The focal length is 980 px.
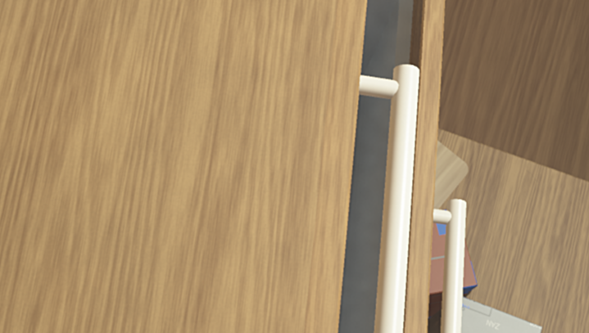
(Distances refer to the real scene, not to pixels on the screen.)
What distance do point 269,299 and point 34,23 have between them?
117 mm

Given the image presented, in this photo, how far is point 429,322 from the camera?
0.84 metres

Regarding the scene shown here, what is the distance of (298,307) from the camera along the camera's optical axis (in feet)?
0.95

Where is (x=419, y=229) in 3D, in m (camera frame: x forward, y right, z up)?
(0.479, 0.061, -0.031)

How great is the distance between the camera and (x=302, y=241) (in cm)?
29.8

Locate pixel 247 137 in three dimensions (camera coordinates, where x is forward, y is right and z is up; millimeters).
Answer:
(308, -15, 9)

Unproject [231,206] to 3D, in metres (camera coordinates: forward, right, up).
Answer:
(0.299, -0.019, -0.012)

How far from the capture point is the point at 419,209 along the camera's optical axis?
483 millimetres

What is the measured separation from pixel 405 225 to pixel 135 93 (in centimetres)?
13.0

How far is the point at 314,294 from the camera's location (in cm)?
30.6

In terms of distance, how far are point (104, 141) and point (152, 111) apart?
0.02m

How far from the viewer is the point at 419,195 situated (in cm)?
48.6

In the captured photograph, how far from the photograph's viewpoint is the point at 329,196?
0.32 m

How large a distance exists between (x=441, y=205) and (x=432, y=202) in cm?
49.6

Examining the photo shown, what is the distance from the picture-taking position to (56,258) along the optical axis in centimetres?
28.7

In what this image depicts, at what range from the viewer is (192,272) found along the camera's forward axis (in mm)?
291
